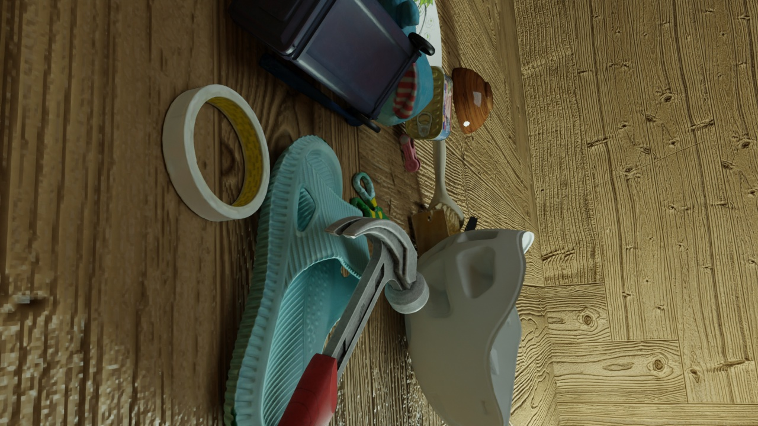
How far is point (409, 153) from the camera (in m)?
0.778
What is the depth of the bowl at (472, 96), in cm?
119.4
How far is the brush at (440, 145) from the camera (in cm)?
82.7
